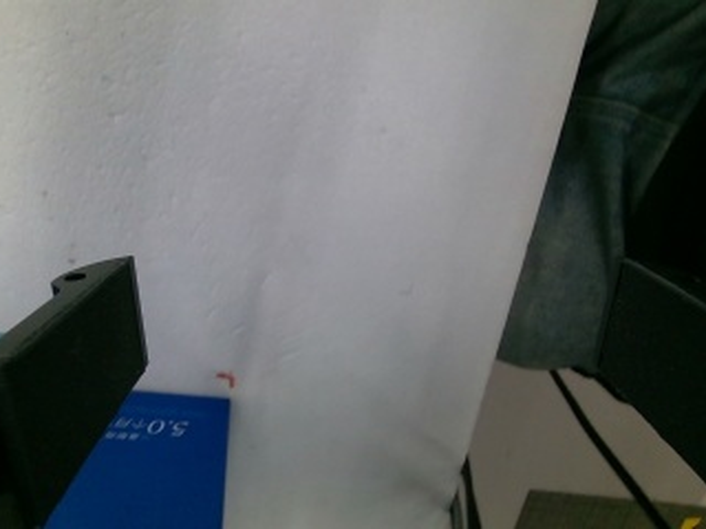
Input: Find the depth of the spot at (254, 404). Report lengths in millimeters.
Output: I'd say 250 mm.
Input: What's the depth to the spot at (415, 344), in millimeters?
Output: 259 mm.
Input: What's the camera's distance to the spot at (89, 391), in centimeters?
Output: The spot at (89, 391) sits about 8 cm away.
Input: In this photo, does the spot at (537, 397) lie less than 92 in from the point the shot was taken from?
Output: yes
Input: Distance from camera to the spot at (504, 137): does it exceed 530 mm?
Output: no
